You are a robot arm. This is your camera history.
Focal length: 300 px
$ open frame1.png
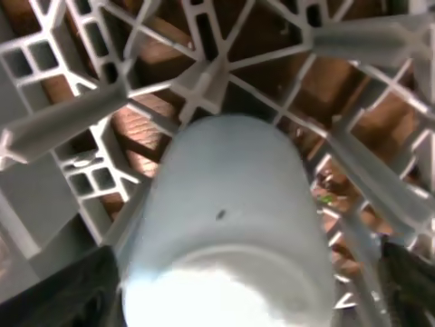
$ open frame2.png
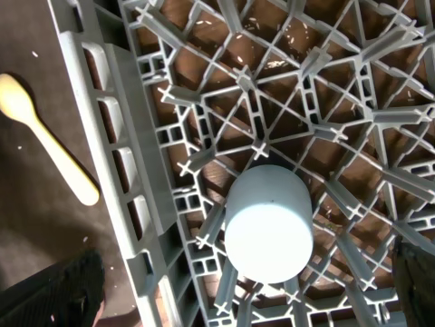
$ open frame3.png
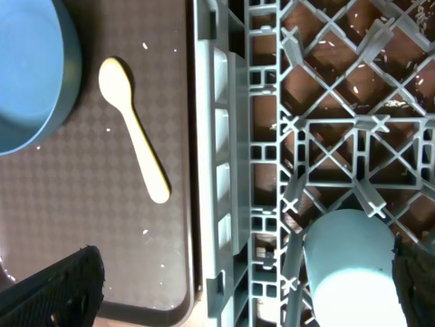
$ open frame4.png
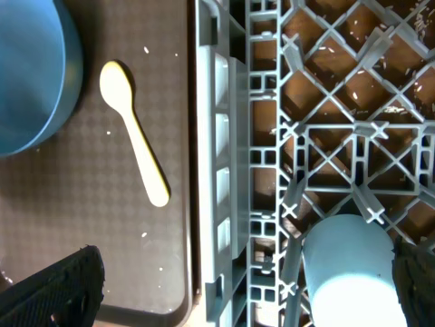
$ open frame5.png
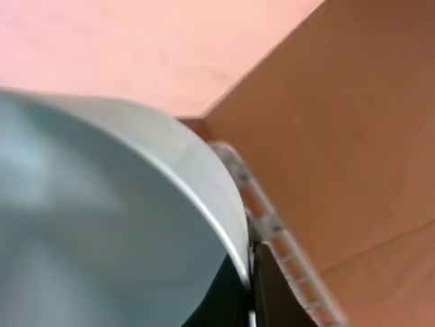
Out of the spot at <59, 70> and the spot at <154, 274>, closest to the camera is the spot at <154, 274>.
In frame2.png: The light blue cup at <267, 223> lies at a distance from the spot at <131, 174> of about 0.114m.
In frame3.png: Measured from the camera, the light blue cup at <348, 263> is 0.172m away.
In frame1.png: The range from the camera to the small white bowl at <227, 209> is 0.079m.
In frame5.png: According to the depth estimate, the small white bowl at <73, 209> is 0.136m from the camera.
